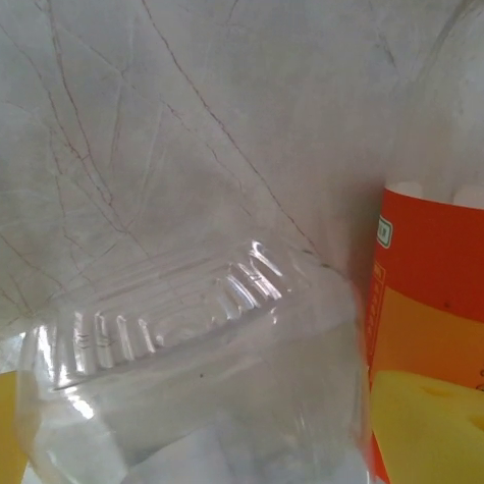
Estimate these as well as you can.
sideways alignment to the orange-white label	right: 2 in
